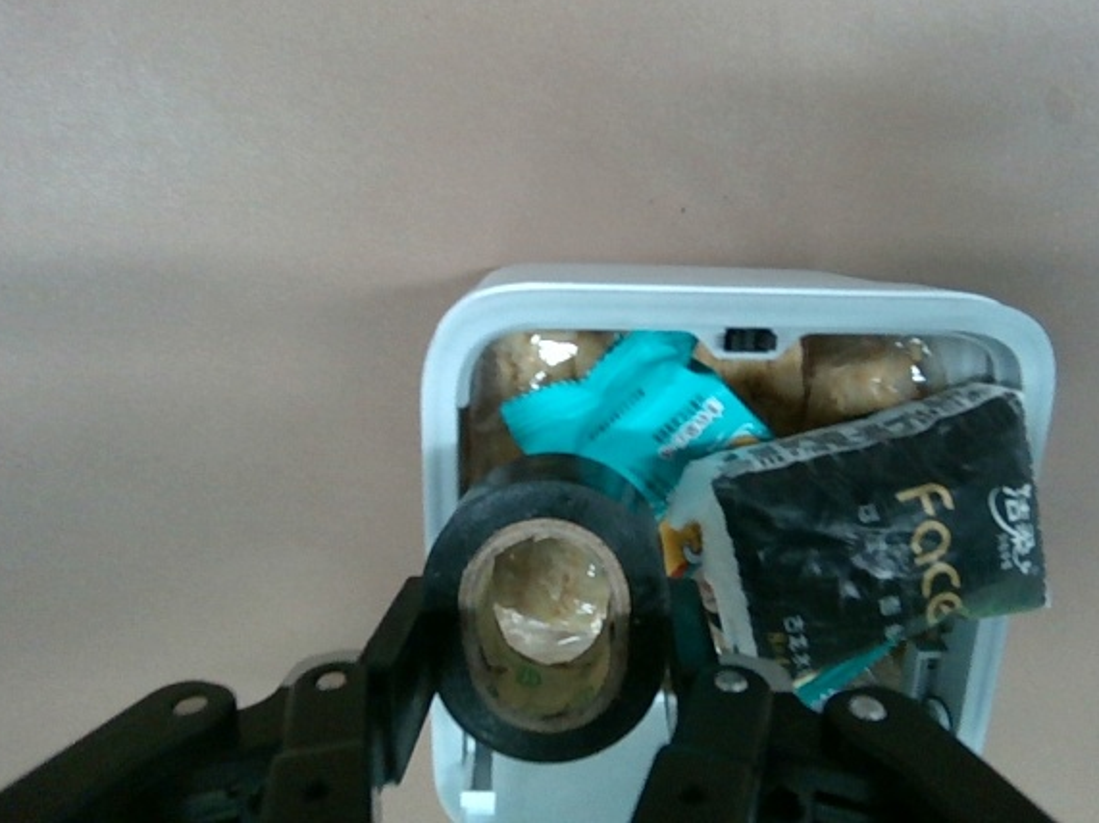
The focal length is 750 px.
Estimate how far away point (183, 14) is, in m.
0.251
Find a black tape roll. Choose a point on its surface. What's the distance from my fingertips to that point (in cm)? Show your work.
Where the fingertips would meet: pixel (550, 651), depth ≈ 16.4 cm
Black tape roll: pixel (541, 712), depth ≈ 14.1 cm
Forward = object depth − fingertip depth = 14.1 − 16.4 = -2.3 cm
Right of the fingertips ≈ 0.0 cm
Down from the fingertips ≈ 0.3 cm
Distance = √(forward² + right² + down²) = √((-2.3)² + 0.0² + 0.3²) = 2.3 cm
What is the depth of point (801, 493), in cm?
15.7
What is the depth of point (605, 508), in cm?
14.0
